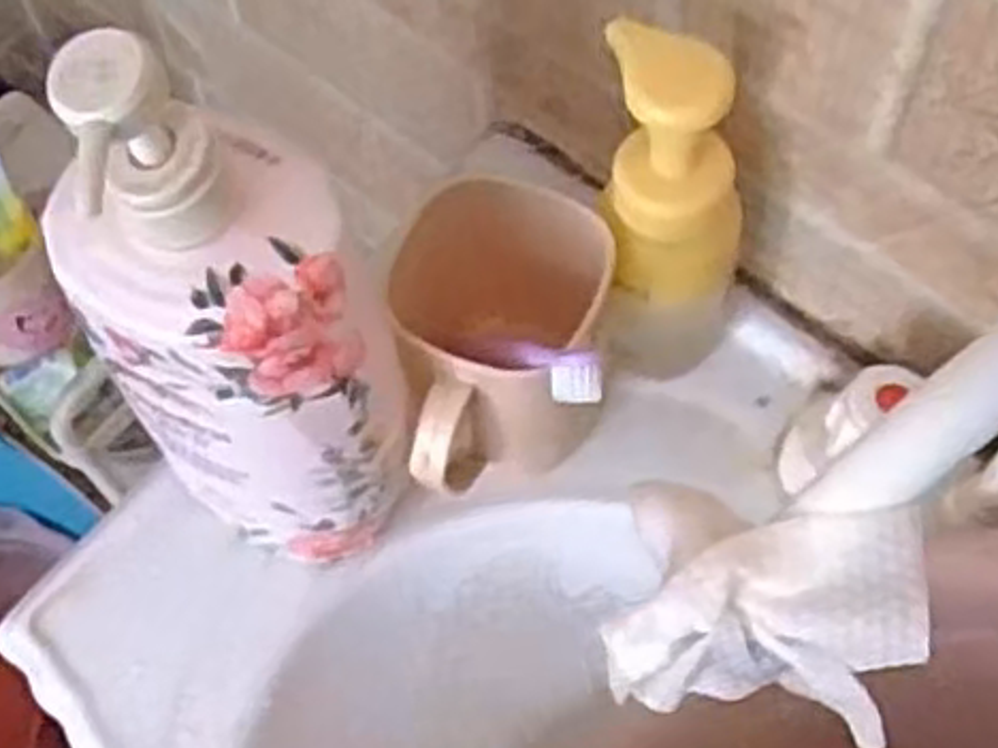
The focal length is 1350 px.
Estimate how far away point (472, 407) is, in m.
0.499
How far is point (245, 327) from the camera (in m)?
0.421
